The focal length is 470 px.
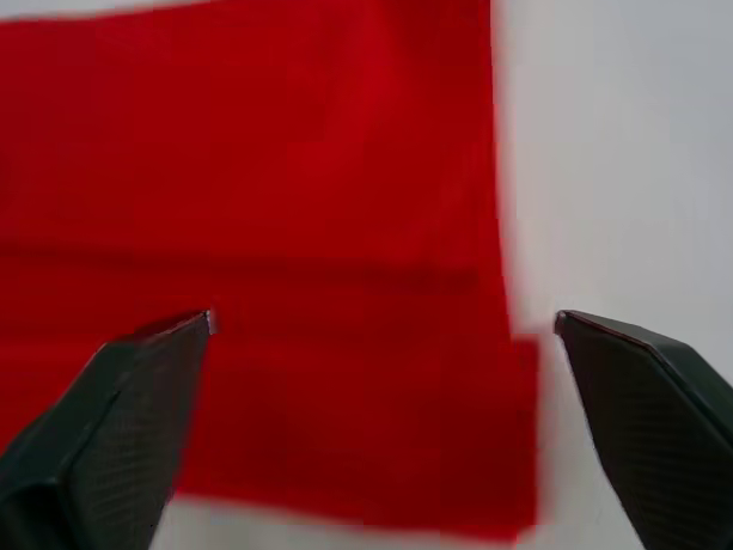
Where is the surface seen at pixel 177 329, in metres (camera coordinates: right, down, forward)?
(-0.034, 0.010, 0.085)

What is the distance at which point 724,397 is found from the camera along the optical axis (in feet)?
0.203

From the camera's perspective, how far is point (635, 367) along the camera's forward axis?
0.073 meters

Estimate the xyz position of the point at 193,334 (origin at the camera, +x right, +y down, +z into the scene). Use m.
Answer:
(-0.034, 0.012, 0.092)

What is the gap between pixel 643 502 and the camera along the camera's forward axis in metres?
0.072

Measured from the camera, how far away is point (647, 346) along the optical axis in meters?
0.072

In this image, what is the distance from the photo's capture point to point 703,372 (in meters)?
0.066

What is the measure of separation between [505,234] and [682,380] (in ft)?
0.257

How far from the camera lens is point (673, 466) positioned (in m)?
0.065

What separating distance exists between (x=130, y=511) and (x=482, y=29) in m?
0.173

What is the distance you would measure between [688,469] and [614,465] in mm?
19

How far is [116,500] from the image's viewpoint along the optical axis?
6.1 centimetres

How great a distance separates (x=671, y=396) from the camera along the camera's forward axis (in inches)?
2.57

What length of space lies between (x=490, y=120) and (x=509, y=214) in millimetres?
35

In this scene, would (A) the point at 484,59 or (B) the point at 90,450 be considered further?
(A) the point at 484,59

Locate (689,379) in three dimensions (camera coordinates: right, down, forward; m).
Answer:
(0.045, 0.014, 0.064)

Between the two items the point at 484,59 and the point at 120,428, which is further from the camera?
the point at 484,59

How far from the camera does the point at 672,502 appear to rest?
6.6cm

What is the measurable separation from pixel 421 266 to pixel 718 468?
0.087 meters
